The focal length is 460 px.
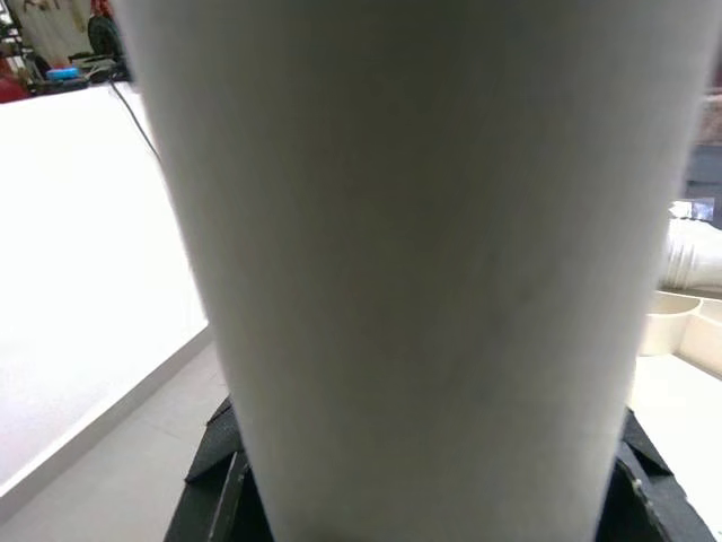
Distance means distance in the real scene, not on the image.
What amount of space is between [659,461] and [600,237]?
4.0 centimetres

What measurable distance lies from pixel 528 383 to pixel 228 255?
0.138ft

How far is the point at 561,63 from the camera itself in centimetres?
4.9

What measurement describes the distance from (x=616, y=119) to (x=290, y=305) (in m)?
0.044

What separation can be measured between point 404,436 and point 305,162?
0.123 ft

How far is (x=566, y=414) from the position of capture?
62 mm

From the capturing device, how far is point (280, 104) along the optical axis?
0.051 metres

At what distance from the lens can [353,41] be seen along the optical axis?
0.048m

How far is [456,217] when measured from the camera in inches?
2.07

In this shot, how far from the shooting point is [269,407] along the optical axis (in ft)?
0.209

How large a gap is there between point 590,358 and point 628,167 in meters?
0.025

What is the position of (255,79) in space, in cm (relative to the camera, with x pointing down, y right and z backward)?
(-2.0, -1.2, -5.1)

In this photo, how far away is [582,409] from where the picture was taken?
63 millimetres

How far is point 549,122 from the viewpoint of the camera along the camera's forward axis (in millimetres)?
51

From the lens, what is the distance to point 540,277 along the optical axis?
55 mm

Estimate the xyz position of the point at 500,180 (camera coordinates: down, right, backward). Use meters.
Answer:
(-0.009, 0.016, -0.052)

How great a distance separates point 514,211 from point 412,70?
2.0 cm

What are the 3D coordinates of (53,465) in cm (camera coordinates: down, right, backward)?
(46.7, -70.0, -104.3)
